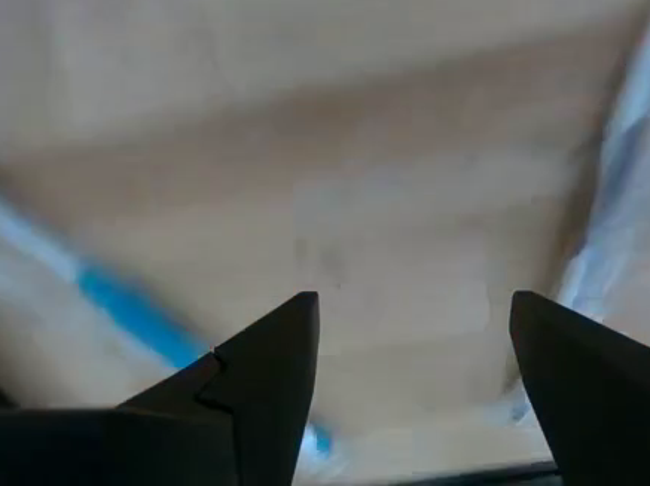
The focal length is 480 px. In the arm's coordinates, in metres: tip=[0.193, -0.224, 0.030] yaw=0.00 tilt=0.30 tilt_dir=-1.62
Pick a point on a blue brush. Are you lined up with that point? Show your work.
Blue brush: pixel (113, 300)
Going straight down, the gripper lands at: (404, 199)
Gap right in the picture ≈ -0.103 m
Gap up in the picture ≈ -0.043 m
Picture right, in the arm's axes = (cos(yaw), sin(yaw)) = (cos(0.00), sin(0.00)) = (1.000, 0.000)
Picture up, in the arm's axes = (-sin(yaw), cos(yaw)) = (0.000, 1.000)
Move = gap right · picture right + gap up · picture up = -0.103 · (1.000, 0.000) + (-0.043) · (0.000, 1.000) = (-0.103, -0.043) m
New position = tip + move = (0.193, -0.224) + (-0.103, -0.043) = (0.090, -0.267) m
Distance to move = √((-0.103)² + (-0.043)²) = 0.112 m
Lined up (within 0.02 m)? 0.112 ≥ 0.02, so no
